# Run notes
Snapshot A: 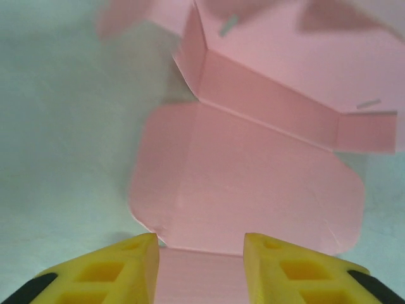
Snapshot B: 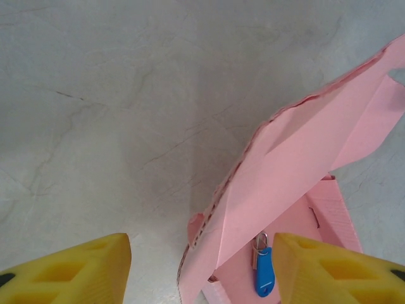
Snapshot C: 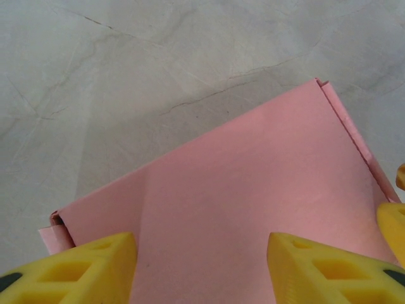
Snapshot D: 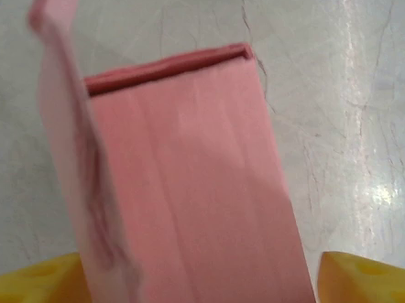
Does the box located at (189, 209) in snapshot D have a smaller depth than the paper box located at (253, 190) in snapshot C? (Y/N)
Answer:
Y.
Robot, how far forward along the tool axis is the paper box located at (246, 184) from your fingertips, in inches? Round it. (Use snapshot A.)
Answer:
4 in.
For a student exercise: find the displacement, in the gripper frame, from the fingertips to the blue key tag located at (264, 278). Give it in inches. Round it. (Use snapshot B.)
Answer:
2 in right, 5 in down, 3 in forward.
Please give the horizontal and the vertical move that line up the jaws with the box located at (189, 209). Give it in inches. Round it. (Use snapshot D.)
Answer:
0 in left, 1 in up.
